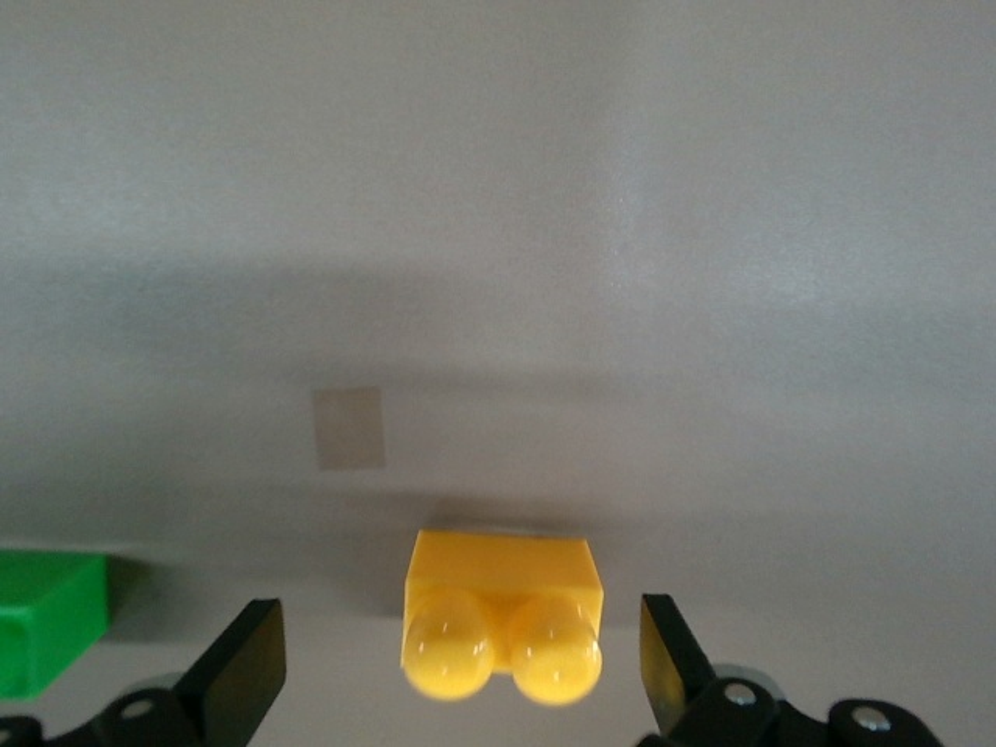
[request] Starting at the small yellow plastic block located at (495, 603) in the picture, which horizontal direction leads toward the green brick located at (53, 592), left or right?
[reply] left
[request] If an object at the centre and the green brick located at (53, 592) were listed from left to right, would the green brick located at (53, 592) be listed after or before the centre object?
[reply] before
